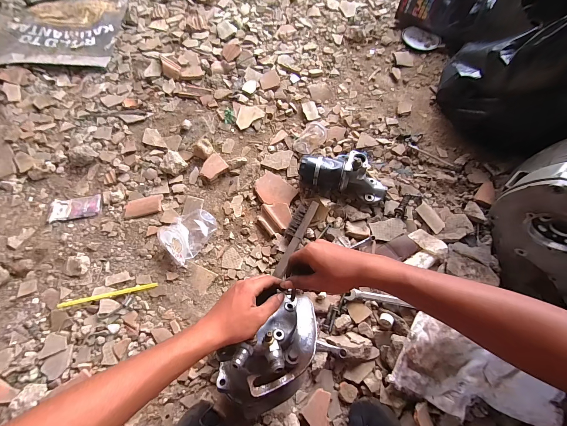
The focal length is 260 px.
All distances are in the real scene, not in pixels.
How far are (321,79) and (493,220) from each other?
0.68 m

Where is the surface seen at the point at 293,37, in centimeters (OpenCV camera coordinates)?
(3.8, -64.5, 94.4)

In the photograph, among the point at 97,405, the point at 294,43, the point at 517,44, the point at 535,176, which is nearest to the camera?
the point at 97,405

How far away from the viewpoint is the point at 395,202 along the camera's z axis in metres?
0.70

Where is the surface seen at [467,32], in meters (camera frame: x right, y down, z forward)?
(0.646, -0.635, 0.900)

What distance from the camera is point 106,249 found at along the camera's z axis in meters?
0.61

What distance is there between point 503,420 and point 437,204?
483 millimetres

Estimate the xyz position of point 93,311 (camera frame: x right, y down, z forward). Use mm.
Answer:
(-409, 212, 553)

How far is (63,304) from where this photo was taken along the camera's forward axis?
55.3 cm

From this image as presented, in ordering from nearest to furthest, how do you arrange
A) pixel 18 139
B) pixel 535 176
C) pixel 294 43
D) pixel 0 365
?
pixel 535 176 → pixel 0 365 → pixel 18 139 → pixel 294 43

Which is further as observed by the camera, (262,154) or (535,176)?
(262,154)

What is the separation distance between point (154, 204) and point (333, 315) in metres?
0.51

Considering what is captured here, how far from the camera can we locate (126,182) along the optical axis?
0.69m

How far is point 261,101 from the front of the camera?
827mm

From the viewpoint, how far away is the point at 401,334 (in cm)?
56.7

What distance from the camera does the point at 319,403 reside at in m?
0.51

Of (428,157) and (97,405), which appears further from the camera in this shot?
(428,157)

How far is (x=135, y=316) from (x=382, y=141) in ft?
2.62

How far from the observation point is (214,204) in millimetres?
672

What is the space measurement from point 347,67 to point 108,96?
798 mm

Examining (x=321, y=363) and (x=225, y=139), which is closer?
(x=321, y=363)

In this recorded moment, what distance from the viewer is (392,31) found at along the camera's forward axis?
3.193 feet

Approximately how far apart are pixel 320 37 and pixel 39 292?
113.9 cm
